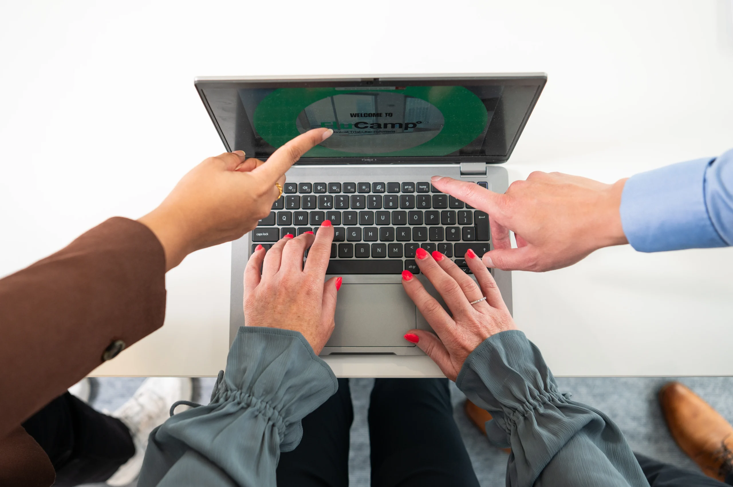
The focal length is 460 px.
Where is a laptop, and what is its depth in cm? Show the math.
Pixel: (377, 179)
Edge pixels: (233, 243), (517, 137)
Size in pixels = √((517 − 233)² + (243 − 137)²) = 303 px
Actual size ≈ 33.6 cm
Depth = focal length × actual size ÷ size in pixels = 460 × 33.6 ÷ 303 = 51.0 cm
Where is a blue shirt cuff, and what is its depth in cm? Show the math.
Pixel: (669, 209)
Edge pixels: (621, 222), (704, 198)
Size in pixels = √((704 − 621)² + (222 − 198)²) = 86 px
Actual size ≈ 7.9 cm
Depth = focal length × actual size ÷ size in pixels = 460 × 7.9 ÷ 86 = 42.3 cm
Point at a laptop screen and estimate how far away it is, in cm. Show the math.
Pixel: (376, 119)
Edge pixels: (212, 115), (525, 119)
Size in pixels = √((525 − 212)² + (119 − 115)²) = 313 px
Actual size ≈ 32.7 cm
Depth = focal length × actual size ÷ size in pixels = 460 × 32.7 ÷ 313 = 48.1 cm
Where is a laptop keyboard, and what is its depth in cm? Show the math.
Pixel: (377, 225)
Edge pixels: (260, 220), (487, 231)
Size in pixels = √((487 − 260)² + (231 − 220)²) = 227 px
Actual size ≈ 25.7 cm
Depth = focal length × actual size ÷ size in pixels = 460 × 25.7 ÷ 227 = 52.1 cm
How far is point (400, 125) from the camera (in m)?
0.487
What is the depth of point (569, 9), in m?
0.546
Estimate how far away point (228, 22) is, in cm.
55.0
